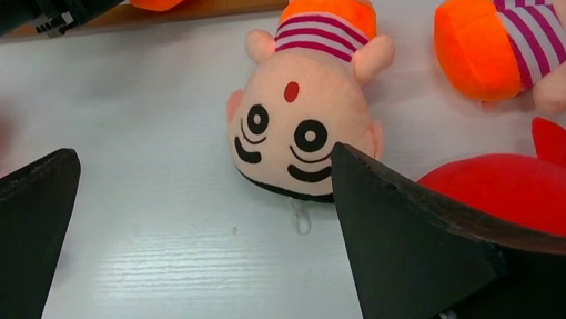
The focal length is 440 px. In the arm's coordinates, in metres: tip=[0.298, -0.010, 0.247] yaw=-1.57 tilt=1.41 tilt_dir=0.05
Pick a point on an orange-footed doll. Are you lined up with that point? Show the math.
Orange-footed doll: pixel (501, 38)
Going straight down, the gripper lands at: (305, 266)
Error right in the picture: about 0.157 m
Error up in the picture: about 0.124 m
Picture right, in the arm's axes = (cos(yaw), sin(yaw)) = (cos(-1.57), sin(-1.57)) = (0.001, -1.000)
Picture up, in the arm's axes = (-sin(yaw), cos(yaw)) = (1.000, 0.001)
Move = error right * picture right + error up * picture up = 0.157 * (0.001, -1.000) + 0.124 * (1.000, 0.001) = (0.124, -0.157) m
Goal = tip + move = (0.298, -0.010) + (0.124, -0.157) = (0.422, -0.167) m
Distance to move = sqrt(0.124^2 + (-0.157)^2) = 0.200 m
Lined up (within 0.02 m)? 0.200 >= 0.02, so no
